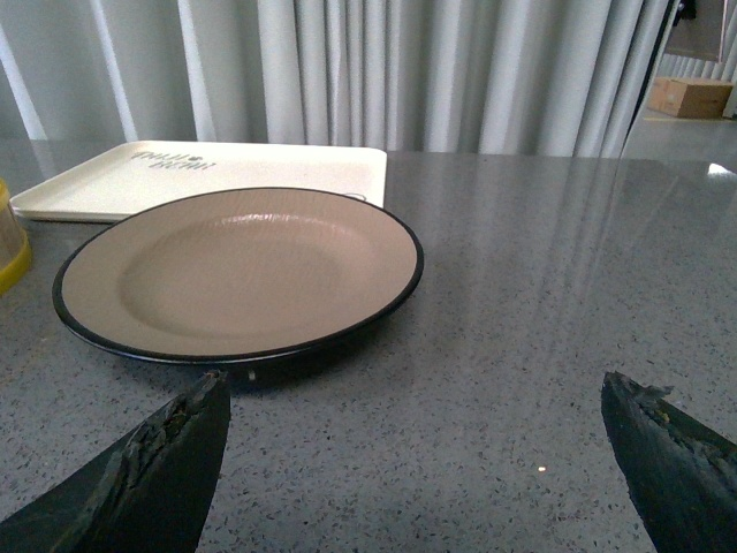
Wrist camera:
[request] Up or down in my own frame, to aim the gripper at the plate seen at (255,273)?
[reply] down
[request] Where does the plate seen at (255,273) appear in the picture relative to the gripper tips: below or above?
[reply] above
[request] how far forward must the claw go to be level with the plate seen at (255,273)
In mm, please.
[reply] 218 mm
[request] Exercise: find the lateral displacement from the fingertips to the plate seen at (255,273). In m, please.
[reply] 0.092 m to the left
